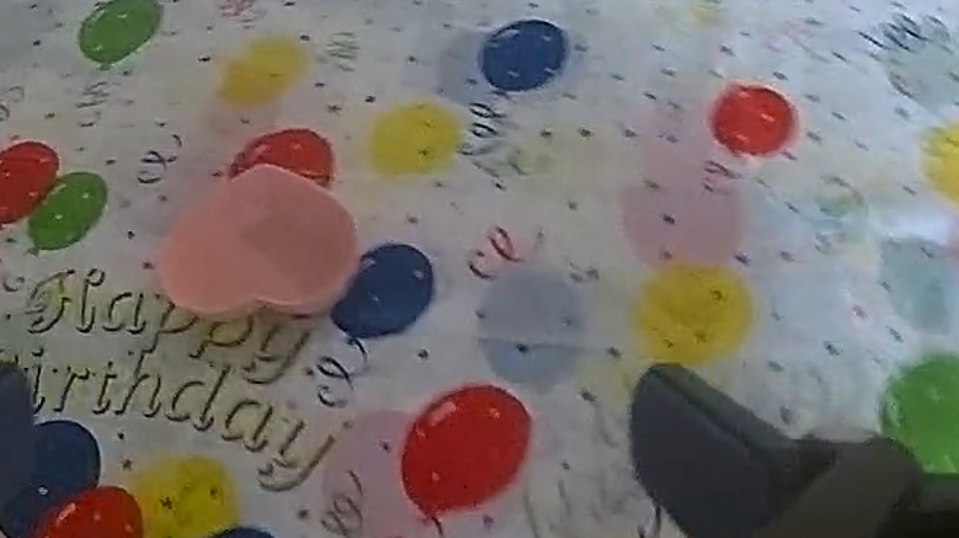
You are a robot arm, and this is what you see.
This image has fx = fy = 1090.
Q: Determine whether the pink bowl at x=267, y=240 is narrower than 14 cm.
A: Yes
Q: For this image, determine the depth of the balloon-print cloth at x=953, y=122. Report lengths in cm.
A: 40.8 cm
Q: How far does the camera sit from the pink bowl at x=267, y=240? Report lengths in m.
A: 0.415 m
